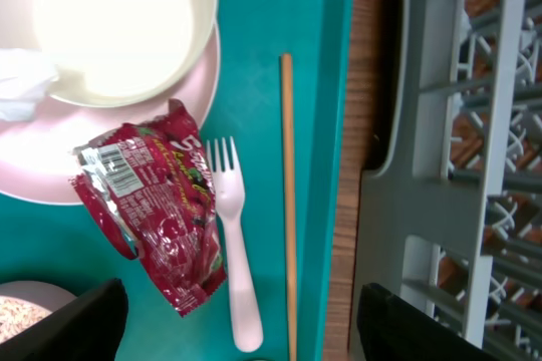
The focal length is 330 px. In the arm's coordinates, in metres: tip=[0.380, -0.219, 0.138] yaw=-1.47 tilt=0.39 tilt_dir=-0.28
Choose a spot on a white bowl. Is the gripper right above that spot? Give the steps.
White bowl: at (14, 23)
Where the gripper would land: (217, 224)
Gap right in the image ≈ -0.111 m
Gap up in the image ≈ 0.112 m
Image right, in the arm's axes = (cos(yaw), sin(yaw)) = (cos(-1.47), sin(-1.47)) = (0.101, -0.995)
Image up, in the arm's axes = (-sin(yaw), cos(yaw)) = (0.995, 0.101)
Move = gap right * image right + gap up * image up = -0.111 * (0.101, -0.995) + 0.112 * (0.995, 0.101) = (0.100, 0.122) m
New position = tip + move = (0.380, -0.219) + (0.100, 0.122) = (0.480, -0.097) m
Distance to move = sqrt(0.100^2 + 0.122^2) = 0.158 m
Lined up (within 0.02 m)? 0.158 >= 0.02, so no
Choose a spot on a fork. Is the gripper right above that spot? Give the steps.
Fork: at (228, 178)
Where the gripper would land: (217, 224)
Gap right in the image ≈ 0.009 m
Gap up in the image ≈ 0.023 m
Image right, in the arm's axes = (cos(yaw), sin(yaw)) = (cos(-1.47), sin(-1.47)) = (0.101, -0.995)
Image up, in the arm's axes = (-sin(yaw), cos(yaw)) = (0.995, 0.101)
Move = gap right * image right + gap up * image up = 0.009 * (0.101, -0.995) + 0.023 * (0.995, 0.101) = (0.024, -0.007) m
New position = tip + move = (0.380, -0.219) + (0.024, -0.007) = (0.404, -0.226) m
Distance to move = sqrt(0.024^2 + (-0.007)^2) = 0.025 m
Lined up (within 0.02 m)? 0.025 >= 0.02, so no
